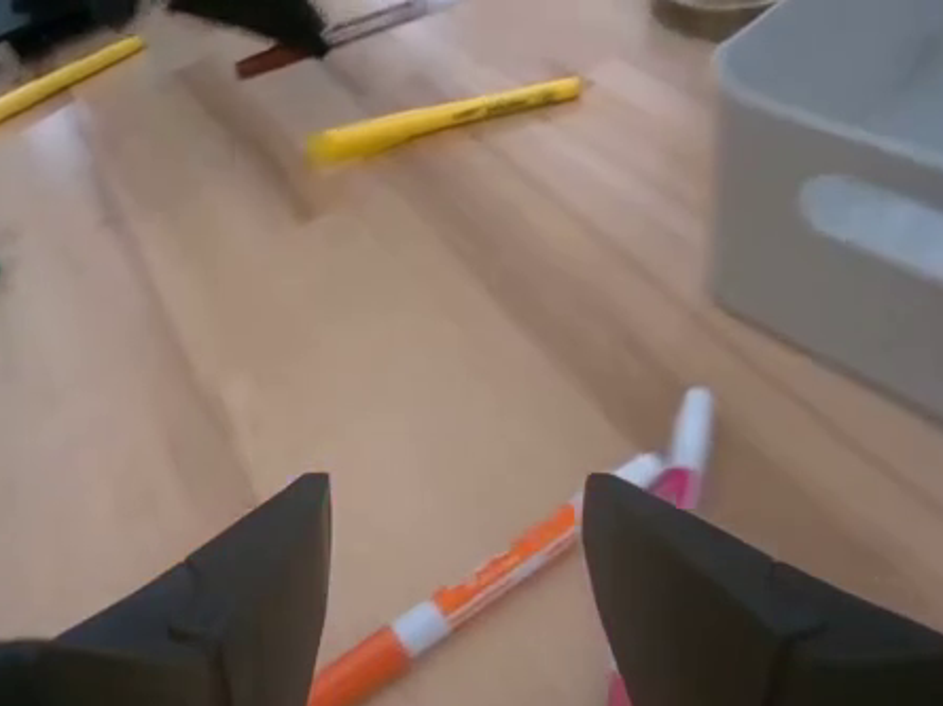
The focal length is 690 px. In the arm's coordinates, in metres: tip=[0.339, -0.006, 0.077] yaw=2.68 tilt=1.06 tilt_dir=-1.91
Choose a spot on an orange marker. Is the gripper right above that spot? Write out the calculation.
Orange marker: pixel (458, 618)
Spot straight below the gripper: (514, 675)
Gap right in the image ~ -0.013 m
Gap up in the image ~ 0.016 m
Image right, in the arm's axes = (cos(yaw), sin(yaw)) = (cos(2.68), sin(2.68)) = (-0.895, 0.445)
Image up, in the arm's axes = (-sin(yaw), cos(yaw)) = (-0.445, -0.895)
Move = gap right * image right + gap up * image up = -0.013 * (-0.895, 0.445) + 0.016 * (-0.445, -0.895) = (0.005, -0.020) m
New position = tip + move = (0.339, -0.006) + (0.005, -0.020) = (0.344, -0.026) m
Length of the move = sqrt(0.005**2 + (-0.020)**2) = 0.021 m
Lined up (within 0.02 m)? 0.021 >= 0.02, so no
